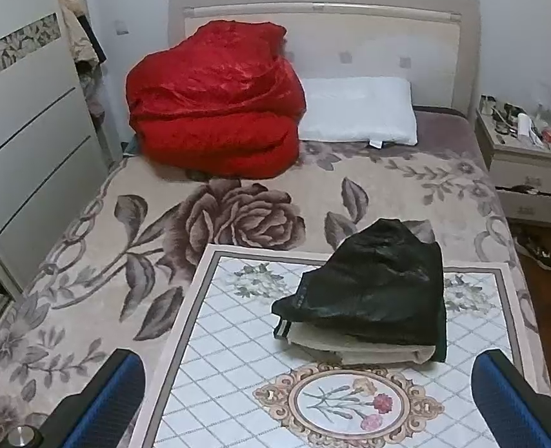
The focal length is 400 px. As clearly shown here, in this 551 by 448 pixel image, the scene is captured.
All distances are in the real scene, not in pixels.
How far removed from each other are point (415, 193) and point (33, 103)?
1751 millimetres

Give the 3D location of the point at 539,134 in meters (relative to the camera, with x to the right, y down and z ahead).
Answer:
(1.243, -0.439, 1.537)

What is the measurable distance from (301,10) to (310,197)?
0.909m

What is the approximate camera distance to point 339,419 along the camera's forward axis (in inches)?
28.33

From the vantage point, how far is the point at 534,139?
1511 millimetres

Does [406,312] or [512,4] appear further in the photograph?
[512,4]

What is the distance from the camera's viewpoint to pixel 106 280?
1.067 meters

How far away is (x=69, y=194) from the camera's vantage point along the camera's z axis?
1940 millimetres

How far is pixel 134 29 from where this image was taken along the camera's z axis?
1856 millimetres

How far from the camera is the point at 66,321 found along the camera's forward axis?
954mm

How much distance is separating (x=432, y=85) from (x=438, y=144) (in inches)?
14.12

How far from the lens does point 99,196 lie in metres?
1.392

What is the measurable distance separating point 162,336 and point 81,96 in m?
1.621

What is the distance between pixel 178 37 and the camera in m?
1.784

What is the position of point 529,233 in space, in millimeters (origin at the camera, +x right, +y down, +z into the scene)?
(1304, 40, 1734)

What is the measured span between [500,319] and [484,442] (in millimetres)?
337

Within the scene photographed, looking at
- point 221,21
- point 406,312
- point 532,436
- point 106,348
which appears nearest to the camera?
point 532,436

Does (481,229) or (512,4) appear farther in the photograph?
(512,4)

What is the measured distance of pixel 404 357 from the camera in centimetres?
75.3

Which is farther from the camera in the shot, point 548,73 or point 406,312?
point 548,73

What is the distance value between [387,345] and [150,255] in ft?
2.392

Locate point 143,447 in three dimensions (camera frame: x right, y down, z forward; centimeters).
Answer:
(-28.0, 45.3, 68.7)

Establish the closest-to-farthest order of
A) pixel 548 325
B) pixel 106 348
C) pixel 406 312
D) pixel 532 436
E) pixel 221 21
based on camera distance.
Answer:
pixel 532 436
pixel 406 312
pixel 106 348
pixel 548 325
pixel 221 21
